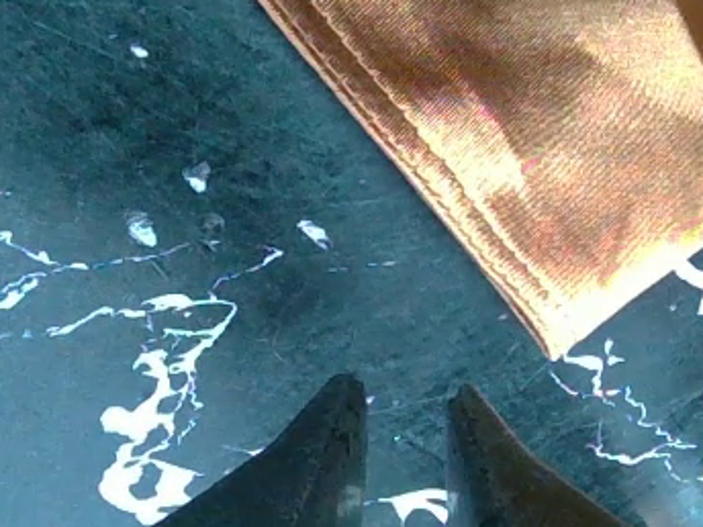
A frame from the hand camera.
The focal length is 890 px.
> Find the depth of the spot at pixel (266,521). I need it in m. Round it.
About 0.09 m.
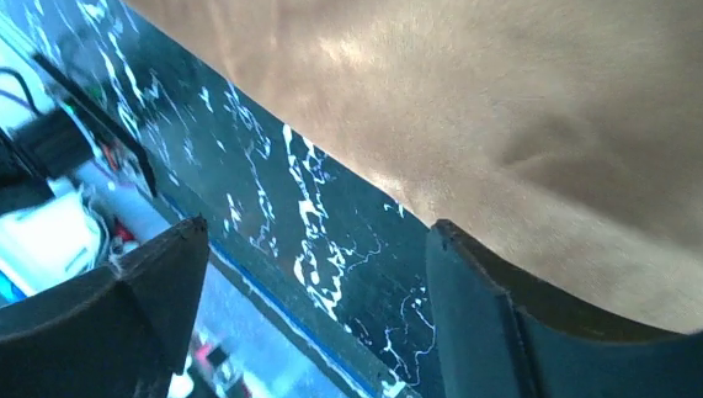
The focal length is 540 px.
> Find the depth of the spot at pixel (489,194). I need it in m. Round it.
About 0.17 m.
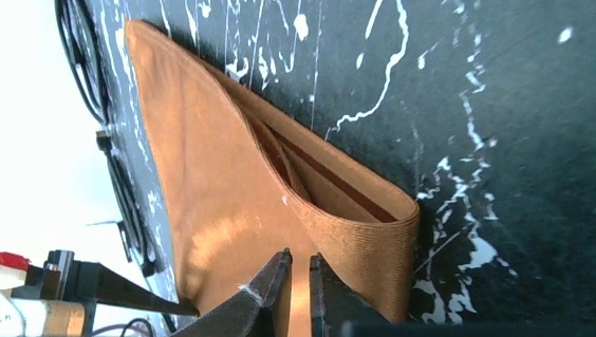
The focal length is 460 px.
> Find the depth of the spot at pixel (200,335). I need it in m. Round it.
About 0.08 m.
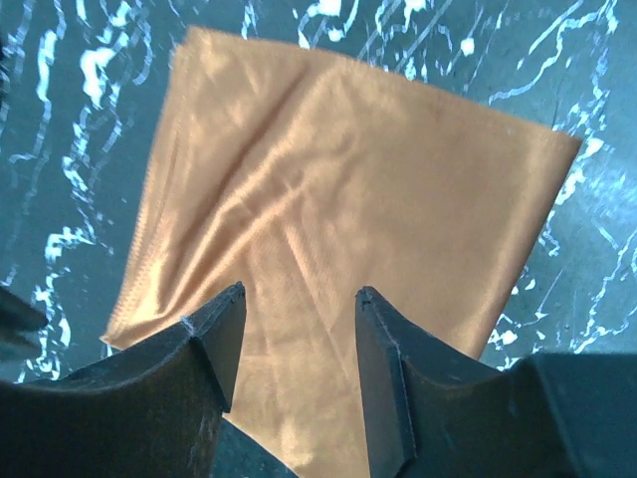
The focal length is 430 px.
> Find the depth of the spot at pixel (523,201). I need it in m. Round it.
About 0.21 m.
